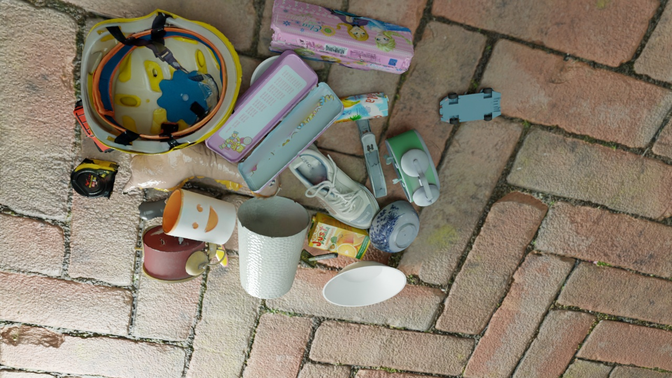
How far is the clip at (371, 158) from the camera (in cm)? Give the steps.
Endpoints: (362, 119), (381, 197)
Actual size: about 14.8 cm
Apparent size = sqrt((381 - 362)^2 + (197 - 119)^2) = 80 px
Focal length: about 480 px
Distance = focal length * actual size / apparent size = 480 * 14.8 / 80 = 88.8 cm
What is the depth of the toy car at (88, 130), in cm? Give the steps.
Endpoints: (75, 103), (108, 152)
Actual size: about 10.0 cm
Apparent size = sqrt((108 - 75)^2 + (152 - 103)^2) = 59 px
Distance = focal length * actual size / apparent size = 480 * 10.0 / 59 = 81.4 cm
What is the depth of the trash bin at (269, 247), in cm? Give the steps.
Endpoints: (274, 196), (274, 298)
Actual size: about 19.5 cm
Apparent size = 298 - 196 = 102 px
Distance = focal length * actual size / apparent size = 480 * 19.5 / 102 = 91.8 cm
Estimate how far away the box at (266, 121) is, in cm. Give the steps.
Endpoints: (315, 73), (228, 160)
Actual size: about 20.2 cm
Apparent size = sqrt((315 - 228)^2 + (160 - 73)^2) = 123 px
Distance = focal length * actual size / apparent size = 480 * 20.2 / 123 = 78.8 cm
